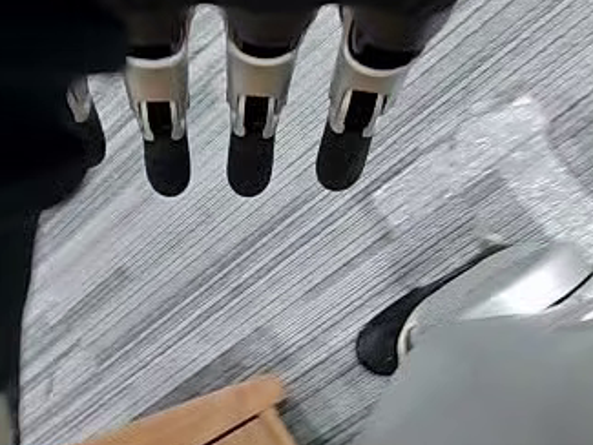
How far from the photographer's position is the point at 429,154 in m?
0.64

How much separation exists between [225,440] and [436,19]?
15.55 inches

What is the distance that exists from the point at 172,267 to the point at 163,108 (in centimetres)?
53.7

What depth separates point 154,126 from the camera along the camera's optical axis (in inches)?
6.36

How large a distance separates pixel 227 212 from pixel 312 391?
0.23 metres

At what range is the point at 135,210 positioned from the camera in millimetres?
690

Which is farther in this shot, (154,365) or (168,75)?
(154,365)

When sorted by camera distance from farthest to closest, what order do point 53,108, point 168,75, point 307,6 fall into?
point 168,75
point 307,6
point 53,108

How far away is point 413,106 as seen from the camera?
0.65m

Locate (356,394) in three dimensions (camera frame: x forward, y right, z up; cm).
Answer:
(61.9, 6.9, -19.5)

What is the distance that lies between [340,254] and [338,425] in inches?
7.75

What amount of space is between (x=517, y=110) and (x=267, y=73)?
0.54 meters

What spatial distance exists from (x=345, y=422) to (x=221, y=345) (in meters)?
0.17

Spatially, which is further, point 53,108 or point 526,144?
point 526,144

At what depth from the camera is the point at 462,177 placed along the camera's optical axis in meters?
0.63

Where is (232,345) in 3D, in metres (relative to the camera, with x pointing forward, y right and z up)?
(0.650, -0.076, -0.148)

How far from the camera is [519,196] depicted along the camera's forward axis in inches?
24.52

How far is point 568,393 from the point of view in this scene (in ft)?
0.55

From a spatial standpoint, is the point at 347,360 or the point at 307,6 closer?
the point at 307,6

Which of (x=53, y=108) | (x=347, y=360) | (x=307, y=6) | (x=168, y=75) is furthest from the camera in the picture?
(x=347, y=360)

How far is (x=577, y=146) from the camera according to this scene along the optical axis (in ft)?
2.04

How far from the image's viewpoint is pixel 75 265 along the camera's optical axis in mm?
701

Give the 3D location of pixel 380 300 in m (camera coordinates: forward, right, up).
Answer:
(0.628, 0.092, -0.087)
